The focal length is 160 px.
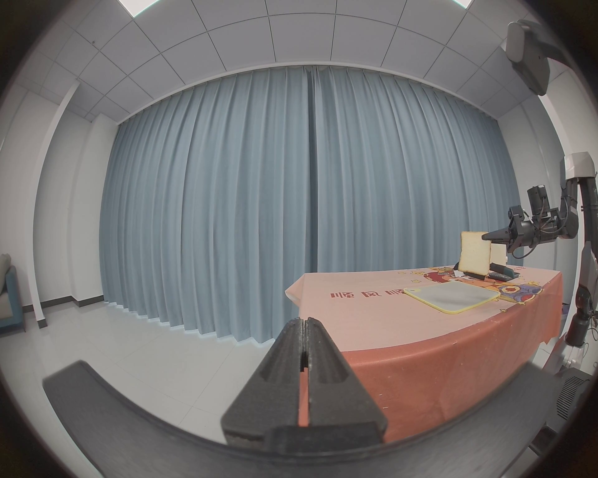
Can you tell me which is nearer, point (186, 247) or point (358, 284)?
point (358, 284)

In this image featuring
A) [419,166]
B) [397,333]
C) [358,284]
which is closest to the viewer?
[397,333]

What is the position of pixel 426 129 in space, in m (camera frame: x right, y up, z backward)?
(1.320, 1.122, -1.206)

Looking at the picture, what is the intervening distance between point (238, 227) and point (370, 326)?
1.218 m

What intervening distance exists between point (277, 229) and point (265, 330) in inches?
33.90

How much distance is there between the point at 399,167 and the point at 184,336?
250.3 centimetres

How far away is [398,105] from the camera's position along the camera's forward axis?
48.26 inches

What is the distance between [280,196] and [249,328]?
117.4 cm

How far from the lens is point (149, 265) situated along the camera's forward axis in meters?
1.295

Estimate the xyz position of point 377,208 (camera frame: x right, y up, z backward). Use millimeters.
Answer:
(633, 239, -1225)

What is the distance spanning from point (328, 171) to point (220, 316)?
154.2cm

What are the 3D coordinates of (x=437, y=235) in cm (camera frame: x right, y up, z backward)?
(126.4, 2.1, -121.0)

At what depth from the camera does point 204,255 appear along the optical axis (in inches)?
50.52

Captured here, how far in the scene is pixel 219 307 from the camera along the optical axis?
50.09 inches

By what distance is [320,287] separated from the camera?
1.711 ft

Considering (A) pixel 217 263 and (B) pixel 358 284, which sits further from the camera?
(A) pixel 217 263

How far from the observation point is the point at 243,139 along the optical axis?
126.1 cm

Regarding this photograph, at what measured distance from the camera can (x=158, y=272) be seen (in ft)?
4.227

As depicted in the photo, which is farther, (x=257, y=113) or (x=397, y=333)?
(x=257, y=113)

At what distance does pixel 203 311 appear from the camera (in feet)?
4.195

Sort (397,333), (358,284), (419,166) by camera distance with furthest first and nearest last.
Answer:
1. (419,166)
2. (358,284)
3. (397,333)

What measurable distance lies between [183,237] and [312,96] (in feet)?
5.991

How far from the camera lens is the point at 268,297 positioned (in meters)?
1.271
